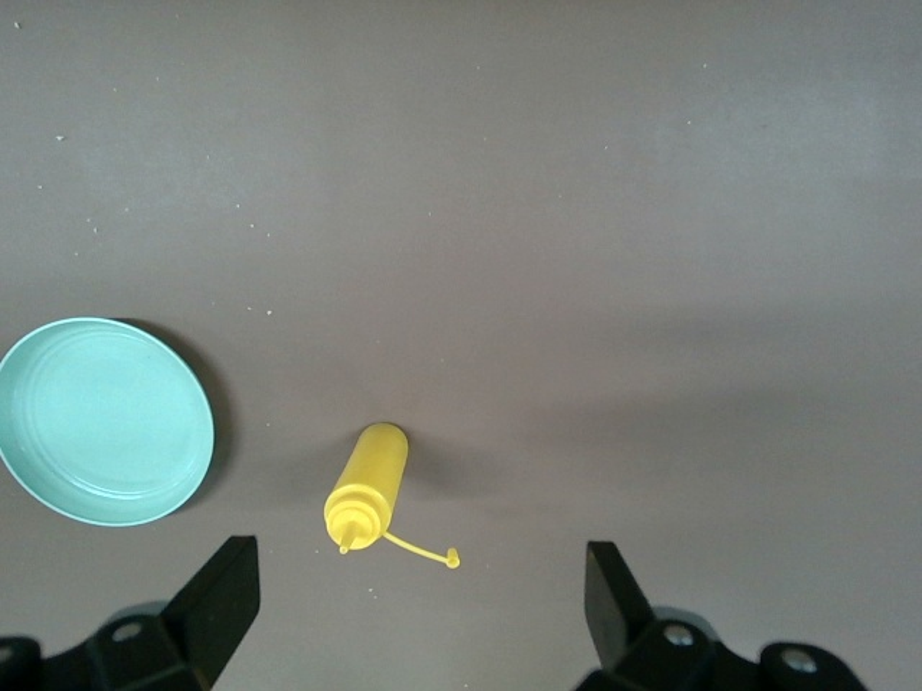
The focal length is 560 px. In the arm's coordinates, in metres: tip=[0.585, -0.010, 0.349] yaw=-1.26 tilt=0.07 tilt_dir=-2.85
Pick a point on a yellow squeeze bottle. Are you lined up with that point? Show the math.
Yellow squeeze bottle: at (363, 497)
Spot straight below the gripper: (449, 342)
Gap right in the image: about -0.059 m
Gap up in the image: about -0.085 m
Image right, in the arm's axes = (cos(yaw), sin(yaw)) = (cos(-1.26), sin(-1.26)) = (0.306, -0.952)
Image up, in the arm's axes = (-sin(yaw), cos(yaw)) = (0.952, 0.306)
Move = gap right * image right + gap up * image up = -0.059 * (0.306, -0.952) + (-0.085) * (0.952, 0.306) = (-0.099, 0.030) m
Goal = tip + move = (0.585, -0.010) + (-0.099, 0.030) = (0.486, 0.020) m
Distance to move = sqrt((-0.099)^2 + 0.030^2) = 0.103 m
Lined up (within 0.02 m)? 0.103 >= 0.02, so no
